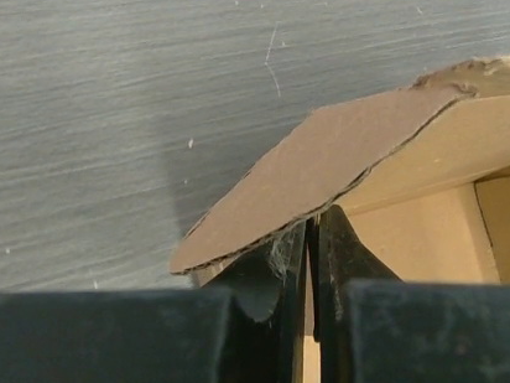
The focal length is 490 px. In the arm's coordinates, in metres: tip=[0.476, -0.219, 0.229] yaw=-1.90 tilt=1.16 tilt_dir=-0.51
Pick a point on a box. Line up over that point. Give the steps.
Box: pixel (436, 217)
Spot straight below the gripper: (191, 242)
Gap right in the image ≈ 0.185 m
Gap up in the image ≈ 0.023 m
Image right, in the arm's axes = (cos(yaw), sin(yaw)) = (cos(-1.90), sin(-1.90)) = (-0.323, -0.946)
Image up, in the arm's axes = (-sin(yaw), cos(yaw)) = (0.946, -0.323)
Move = gap right * image right + gap up * image up = 0.185 * (-0.323, -0.946) + 0.023 * (0.946, -0.323) = (-0.038, -0.182) m
New position = tip + move = (0.476, -0.219) + (-0.038, -0.182) = (0.438, -0.401) m
Length of the move = sqrt((-0.038)^2 + (-0.182)^2) = 0.186 m
Already lined up (within 0.02 m)? 0.186 >= 0.02, so no
